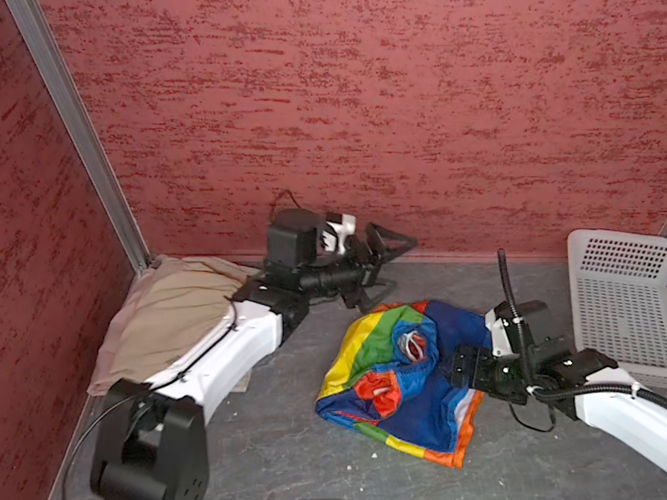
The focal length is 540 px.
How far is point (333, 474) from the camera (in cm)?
91.7
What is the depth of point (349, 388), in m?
0.951
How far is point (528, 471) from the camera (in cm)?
92.4
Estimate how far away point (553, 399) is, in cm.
64.5
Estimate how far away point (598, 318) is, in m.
1.138
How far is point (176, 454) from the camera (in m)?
0.484
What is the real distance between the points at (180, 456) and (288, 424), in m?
0.501
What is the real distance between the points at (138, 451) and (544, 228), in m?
0.986
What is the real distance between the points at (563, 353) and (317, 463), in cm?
46.0
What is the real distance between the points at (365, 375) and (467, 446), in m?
0.214
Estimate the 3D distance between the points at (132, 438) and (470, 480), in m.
0.574
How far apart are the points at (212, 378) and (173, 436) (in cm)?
7.5
